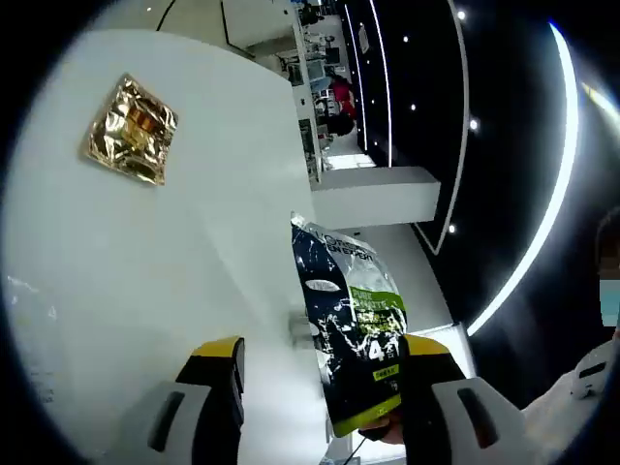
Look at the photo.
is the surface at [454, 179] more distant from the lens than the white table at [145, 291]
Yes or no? Yes
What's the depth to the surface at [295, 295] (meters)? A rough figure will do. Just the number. 0.46
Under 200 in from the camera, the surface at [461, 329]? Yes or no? Yes
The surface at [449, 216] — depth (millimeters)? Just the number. 2616
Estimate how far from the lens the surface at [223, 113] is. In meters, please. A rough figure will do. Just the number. 0.17
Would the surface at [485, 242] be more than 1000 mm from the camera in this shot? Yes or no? Yes
